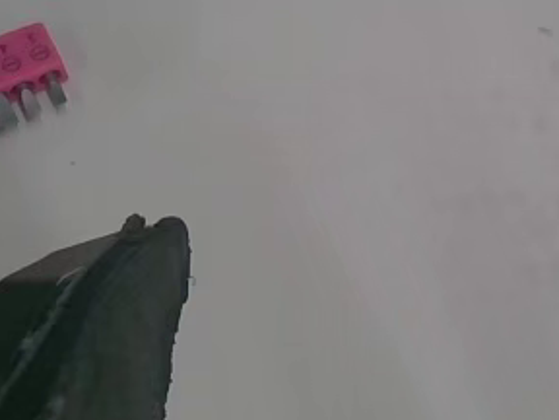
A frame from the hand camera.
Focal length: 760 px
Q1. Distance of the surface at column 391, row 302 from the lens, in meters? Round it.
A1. 0.20

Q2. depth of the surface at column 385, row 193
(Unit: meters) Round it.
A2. 0.22

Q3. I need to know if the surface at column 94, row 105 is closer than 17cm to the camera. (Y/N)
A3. N

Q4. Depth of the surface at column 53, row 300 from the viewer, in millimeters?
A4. 71

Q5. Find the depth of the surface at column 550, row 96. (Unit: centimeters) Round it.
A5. 23

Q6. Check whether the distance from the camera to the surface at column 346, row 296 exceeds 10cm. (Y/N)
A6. Y

